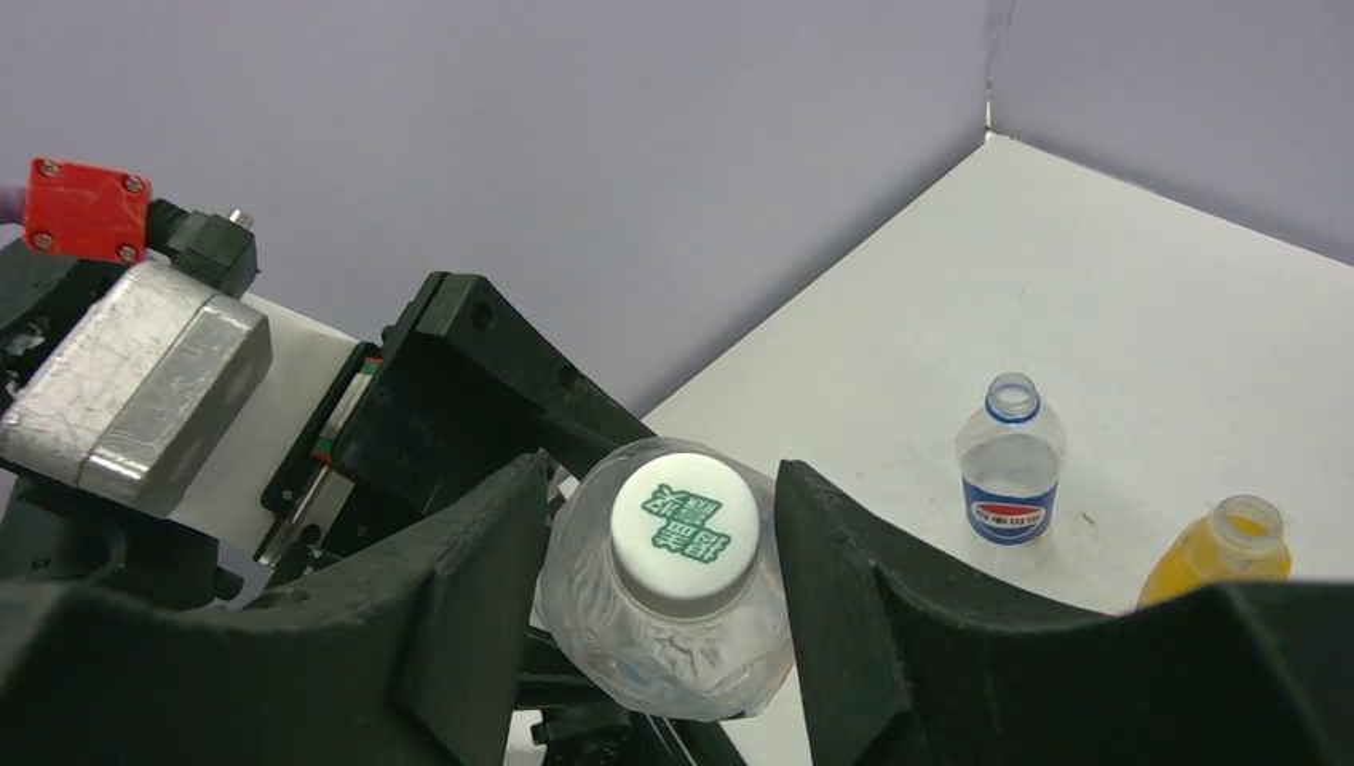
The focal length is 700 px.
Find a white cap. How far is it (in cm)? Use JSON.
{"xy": [684, 511], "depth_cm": 13.3}
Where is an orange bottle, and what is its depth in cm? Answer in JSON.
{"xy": [1228, 546], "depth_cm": 35.3}
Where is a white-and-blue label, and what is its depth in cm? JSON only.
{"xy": [1008, 519], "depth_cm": 49.3}
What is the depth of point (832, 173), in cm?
76.6
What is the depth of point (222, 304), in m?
0.137
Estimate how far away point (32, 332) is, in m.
0.168
